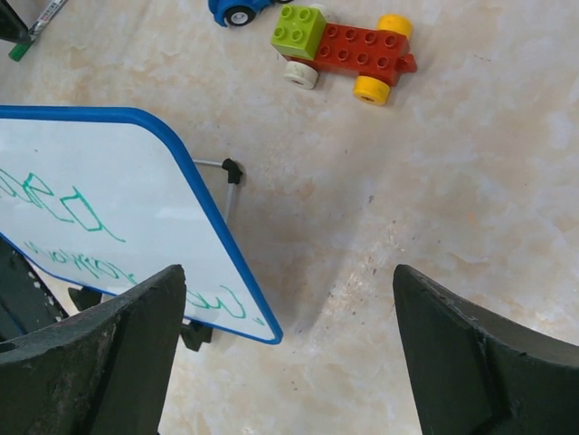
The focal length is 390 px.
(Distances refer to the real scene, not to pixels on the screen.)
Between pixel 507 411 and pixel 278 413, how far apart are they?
296 millimetres

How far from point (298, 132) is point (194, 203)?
164mm

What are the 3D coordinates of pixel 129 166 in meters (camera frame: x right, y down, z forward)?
(-0.080, -0.026, 0.198)

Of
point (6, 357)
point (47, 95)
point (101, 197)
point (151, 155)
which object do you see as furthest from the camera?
point (47, 95)

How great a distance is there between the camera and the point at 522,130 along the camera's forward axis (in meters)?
0.26

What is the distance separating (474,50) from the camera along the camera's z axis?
0.28 metres

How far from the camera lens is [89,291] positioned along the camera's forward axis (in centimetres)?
40.4

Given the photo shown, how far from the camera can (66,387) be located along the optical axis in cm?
7.1

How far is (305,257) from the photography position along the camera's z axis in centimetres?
32.8

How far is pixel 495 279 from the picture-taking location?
264 millimetres

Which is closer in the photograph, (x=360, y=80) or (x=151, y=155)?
(x=151, y=155)

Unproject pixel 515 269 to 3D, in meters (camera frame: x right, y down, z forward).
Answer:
(0.154, 0.035, 0.260)

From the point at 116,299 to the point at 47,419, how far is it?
0.04 meters

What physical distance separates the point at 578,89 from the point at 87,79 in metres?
0.49

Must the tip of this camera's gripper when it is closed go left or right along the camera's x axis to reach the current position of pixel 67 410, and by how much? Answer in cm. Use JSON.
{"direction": "left", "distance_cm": 4.0}

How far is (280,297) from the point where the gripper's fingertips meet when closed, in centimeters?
19.2

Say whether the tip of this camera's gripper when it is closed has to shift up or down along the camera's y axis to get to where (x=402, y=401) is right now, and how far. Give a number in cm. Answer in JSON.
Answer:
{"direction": "down", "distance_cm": 11.5}

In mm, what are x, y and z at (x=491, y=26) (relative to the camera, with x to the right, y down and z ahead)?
(146, -138, 277)

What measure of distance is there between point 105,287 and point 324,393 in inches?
8.98

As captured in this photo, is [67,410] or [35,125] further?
[35,125]

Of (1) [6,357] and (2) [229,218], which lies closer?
(1) [6,357]

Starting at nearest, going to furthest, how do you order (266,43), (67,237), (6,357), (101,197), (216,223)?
(6,357), (216,223), (101,197), (67,237), (266,43)

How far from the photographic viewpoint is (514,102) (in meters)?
0.27

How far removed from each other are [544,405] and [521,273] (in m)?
0.23

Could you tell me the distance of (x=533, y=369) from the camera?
59mm

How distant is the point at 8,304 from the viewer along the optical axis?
0.50 metres

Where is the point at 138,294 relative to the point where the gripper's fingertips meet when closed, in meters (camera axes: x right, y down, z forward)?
(-0.041, -0.001, -0.044)
